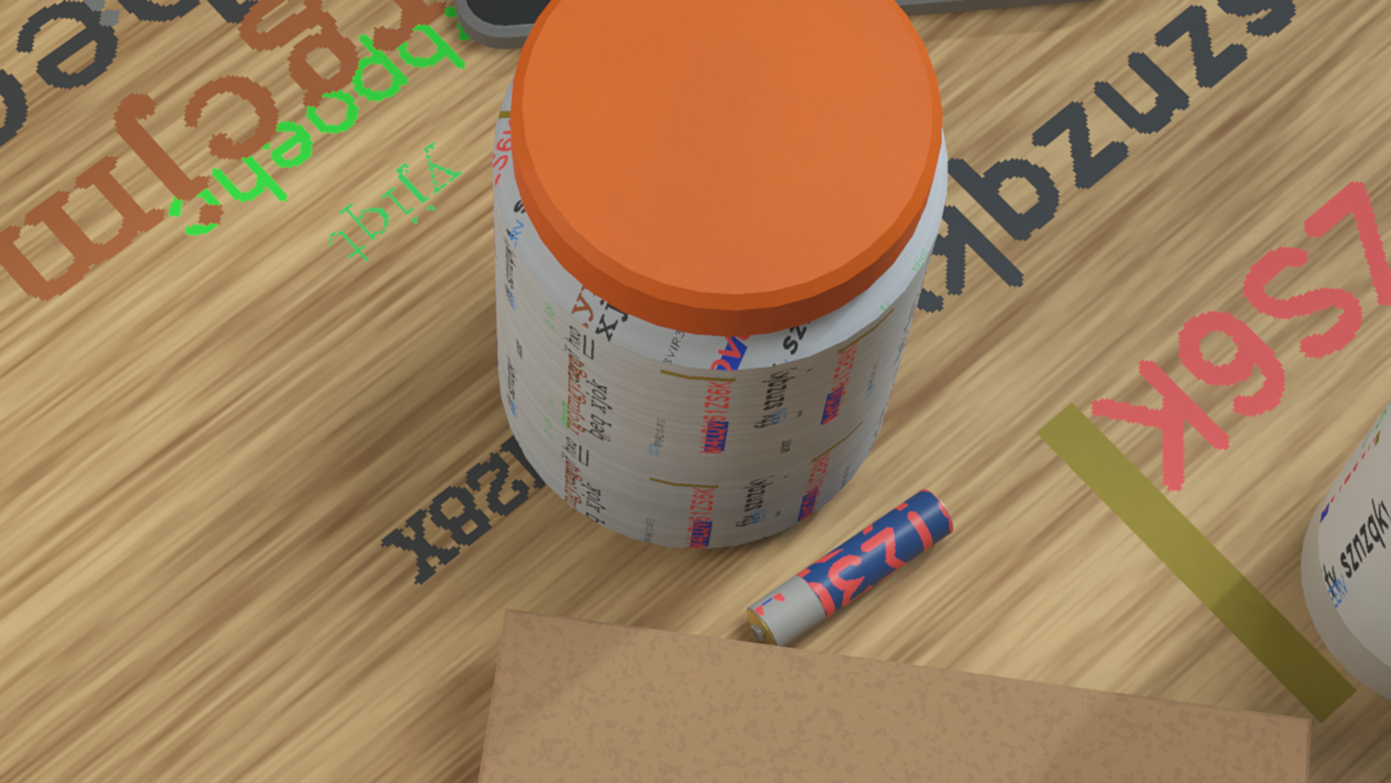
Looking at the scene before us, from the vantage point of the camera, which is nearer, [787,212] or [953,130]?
[787,212]

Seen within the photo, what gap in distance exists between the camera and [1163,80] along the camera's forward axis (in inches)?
25.60

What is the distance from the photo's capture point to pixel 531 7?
640mm

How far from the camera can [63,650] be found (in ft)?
1.936

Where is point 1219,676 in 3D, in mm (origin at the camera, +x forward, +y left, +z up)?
(600, -104, -56)

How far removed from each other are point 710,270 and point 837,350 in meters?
0.033

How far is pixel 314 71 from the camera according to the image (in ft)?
2.102

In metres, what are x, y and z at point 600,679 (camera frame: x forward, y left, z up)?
(0.561, 0.018, -0.053)

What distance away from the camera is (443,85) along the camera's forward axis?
64.1 cm

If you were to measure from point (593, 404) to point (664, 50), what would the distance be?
69 millimetres

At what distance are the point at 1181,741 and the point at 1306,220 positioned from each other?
0.133 metres

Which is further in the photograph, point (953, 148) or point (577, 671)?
point (953, 148)

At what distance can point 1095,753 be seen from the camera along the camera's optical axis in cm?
56.1

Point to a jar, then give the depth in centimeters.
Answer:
[710, 253], 50.0 centimeters

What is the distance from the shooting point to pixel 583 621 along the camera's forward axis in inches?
22.26

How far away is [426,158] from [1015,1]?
13.1 centimetres

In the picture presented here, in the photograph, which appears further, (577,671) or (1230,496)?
(1230,496)

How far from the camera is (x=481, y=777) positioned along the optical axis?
1.815ft
